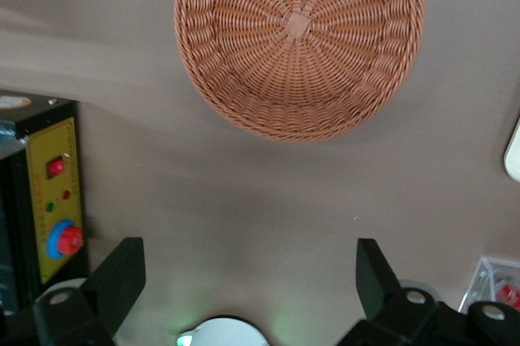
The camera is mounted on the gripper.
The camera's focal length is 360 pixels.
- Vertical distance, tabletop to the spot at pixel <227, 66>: 0.7 in.
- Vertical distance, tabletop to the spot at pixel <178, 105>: 0.0 in.
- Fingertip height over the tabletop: 14.0 in.
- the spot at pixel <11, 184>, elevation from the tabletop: 5.2 in.
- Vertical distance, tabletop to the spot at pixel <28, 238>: 5.0 in.
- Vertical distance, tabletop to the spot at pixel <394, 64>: 1.8 in.
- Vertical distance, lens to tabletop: 19.4 in.
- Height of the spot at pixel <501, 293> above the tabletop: 1.7 in.
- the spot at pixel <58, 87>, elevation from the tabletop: 0.0 in.
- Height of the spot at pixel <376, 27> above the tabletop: 0.6 in.
